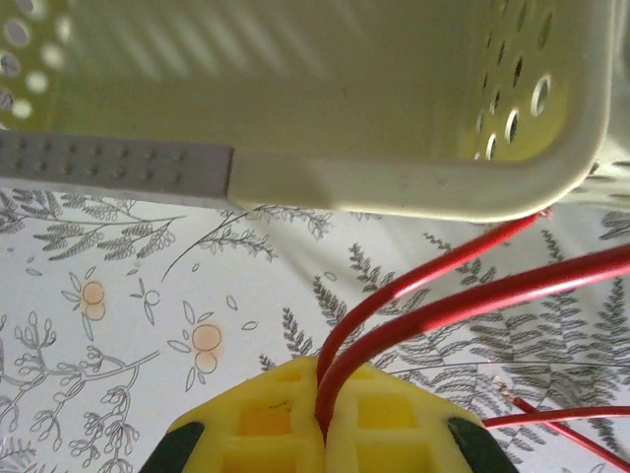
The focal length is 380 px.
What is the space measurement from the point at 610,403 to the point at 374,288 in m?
0.090

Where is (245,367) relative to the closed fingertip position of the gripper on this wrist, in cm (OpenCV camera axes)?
(-3.1, 1.8, 6.2)

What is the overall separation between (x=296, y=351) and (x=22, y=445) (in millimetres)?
131

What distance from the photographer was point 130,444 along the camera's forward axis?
160 mm

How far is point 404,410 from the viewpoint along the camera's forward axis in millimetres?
69

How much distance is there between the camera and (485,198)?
6.5 centimetres

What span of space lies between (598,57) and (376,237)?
9.8cm

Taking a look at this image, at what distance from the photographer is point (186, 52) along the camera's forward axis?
171 mm

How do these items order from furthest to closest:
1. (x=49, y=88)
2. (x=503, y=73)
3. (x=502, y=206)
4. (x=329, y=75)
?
(x=49, y=88)
(x=329, y=75)
(x=503, y=73)
(x=502, y=206)

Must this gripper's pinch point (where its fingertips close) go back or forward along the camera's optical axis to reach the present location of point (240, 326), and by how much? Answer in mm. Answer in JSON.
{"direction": "forward", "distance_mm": 64}

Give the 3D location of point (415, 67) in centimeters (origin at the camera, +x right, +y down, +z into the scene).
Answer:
(3.9, -6.8, 15.3)

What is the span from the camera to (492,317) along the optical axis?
14.2cm

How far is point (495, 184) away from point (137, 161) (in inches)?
2.69

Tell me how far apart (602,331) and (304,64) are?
0.153 meters

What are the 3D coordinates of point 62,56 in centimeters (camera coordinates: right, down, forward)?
(-12.3, -8.7, 18.3)

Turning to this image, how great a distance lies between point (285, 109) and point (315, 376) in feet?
0.380

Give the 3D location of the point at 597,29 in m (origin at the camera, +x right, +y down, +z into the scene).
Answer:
(0.046, -0.035, 0.063)

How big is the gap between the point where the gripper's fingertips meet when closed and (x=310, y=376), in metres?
0.015

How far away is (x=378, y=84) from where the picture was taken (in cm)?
15.5

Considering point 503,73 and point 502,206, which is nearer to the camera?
point 502,206

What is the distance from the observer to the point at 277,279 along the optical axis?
0.157 meters

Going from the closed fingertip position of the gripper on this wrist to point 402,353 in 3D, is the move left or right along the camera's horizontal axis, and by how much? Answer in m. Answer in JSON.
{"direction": "right", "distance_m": 0.030}

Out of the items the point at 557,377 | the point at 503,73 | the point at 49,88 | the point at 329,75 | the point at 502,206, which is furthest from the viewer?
the point at 49,88

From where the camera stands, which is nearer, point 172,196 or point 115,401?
point 172,196

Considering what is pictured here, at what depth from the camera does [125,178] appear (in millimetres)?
78

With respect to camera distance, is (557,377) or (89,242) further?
(89,242)

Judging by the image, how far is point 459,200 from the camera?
0.215 ft
